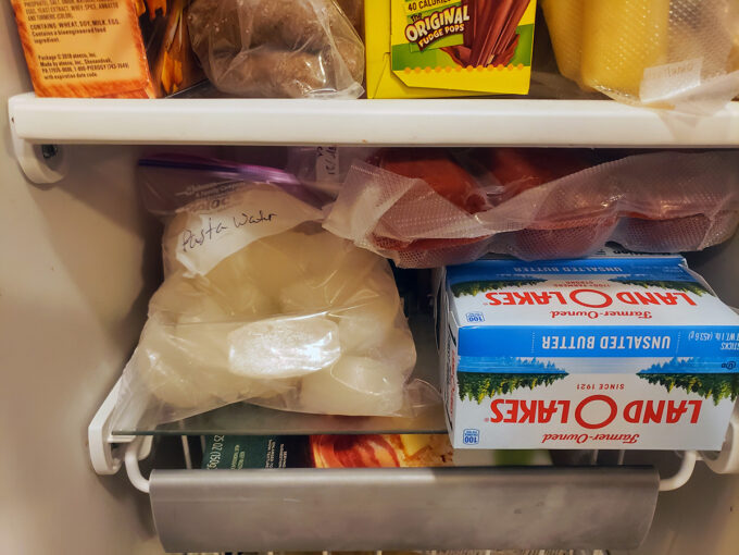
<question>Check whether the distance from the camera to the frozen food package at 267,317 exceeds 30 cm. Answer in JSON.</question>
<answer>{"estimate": true}</answer>
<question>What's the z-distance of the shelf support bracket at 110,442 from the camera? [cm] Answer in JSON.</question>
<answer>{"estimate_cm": 40.2}</answer>
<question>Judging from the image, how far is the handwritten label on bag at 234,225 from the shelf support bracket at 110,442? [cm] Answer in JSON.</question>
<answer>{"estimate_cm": 11.9}</answer>
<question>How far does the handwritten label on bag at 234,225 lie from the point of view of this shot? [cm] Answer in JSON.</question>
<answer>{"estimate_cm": 41.4}</answer>
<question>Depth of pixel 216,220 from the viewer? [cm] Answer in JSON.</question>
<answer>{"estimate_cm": 41.5}</answer>
